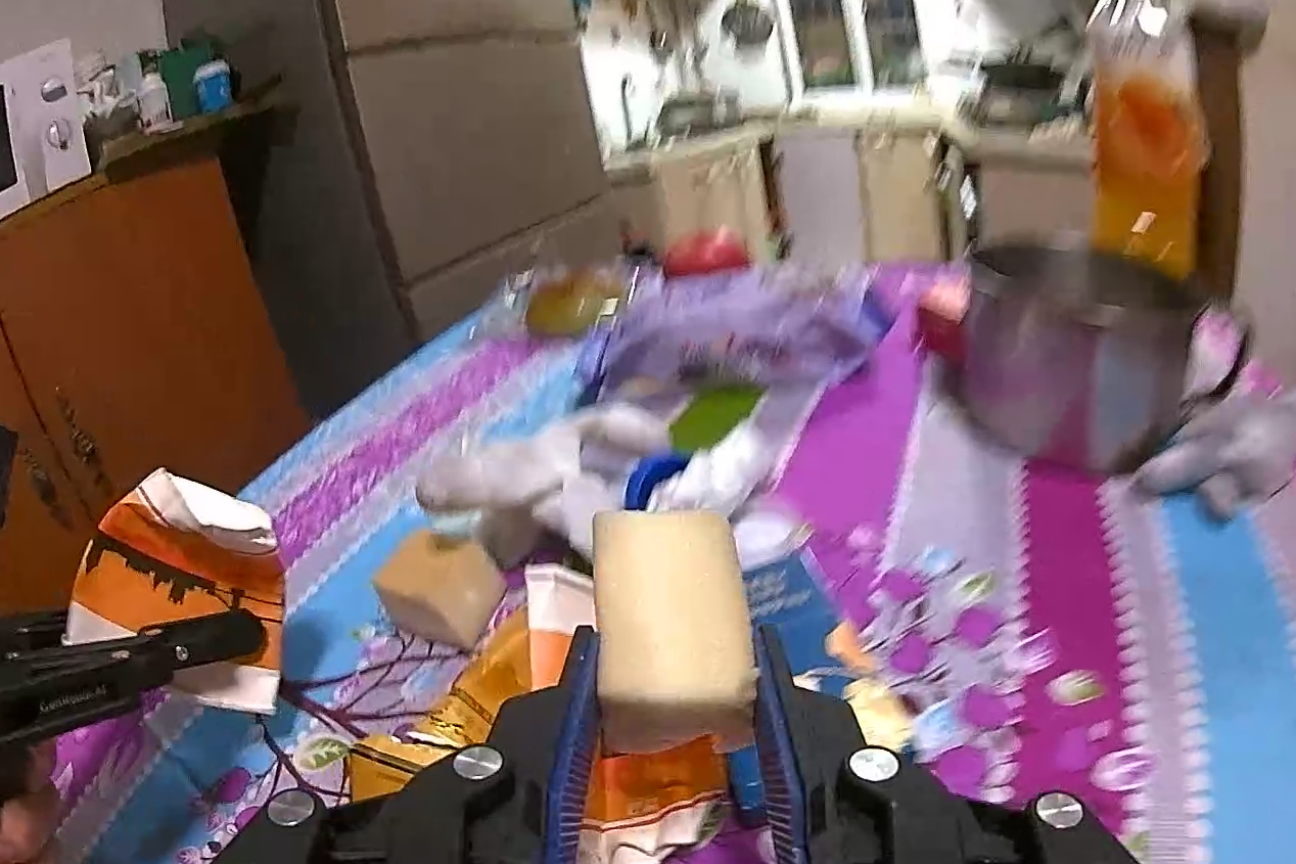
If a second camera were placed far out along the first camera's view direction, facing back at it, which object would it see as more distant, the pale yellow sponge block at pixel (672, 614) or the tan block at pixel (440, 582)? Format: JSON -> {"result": "the pale yellow sponge block"}
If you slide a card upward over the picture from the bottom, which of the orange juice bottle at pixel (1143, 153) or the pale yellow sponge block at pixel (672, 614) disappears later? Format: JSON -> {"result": "the orange juice bottle"}
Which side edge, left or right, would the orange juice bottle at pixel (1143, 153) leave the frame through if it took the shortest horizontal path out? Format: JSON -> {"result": "right"}
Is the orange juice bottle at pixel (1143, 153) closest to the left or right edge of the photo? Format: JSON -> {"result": "right"}
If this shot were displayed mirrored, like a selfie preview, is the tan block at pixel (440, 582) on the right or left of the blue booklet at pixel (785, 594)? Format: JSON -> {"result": "right"}
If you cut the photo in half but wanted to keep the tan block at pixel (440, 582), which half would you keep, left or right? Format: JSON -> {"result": "left"}
